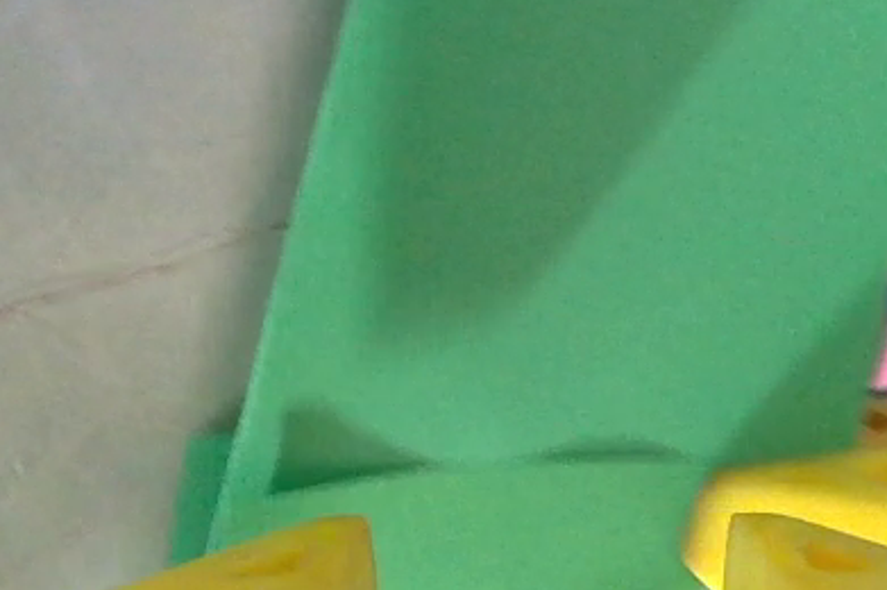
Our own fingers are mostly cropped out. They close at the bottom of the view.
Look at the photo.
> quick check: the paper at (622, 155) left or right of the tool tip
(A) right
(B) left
(A) right
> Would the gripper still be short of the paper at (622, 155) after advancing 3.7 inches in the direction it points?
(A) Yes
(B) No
(B) No
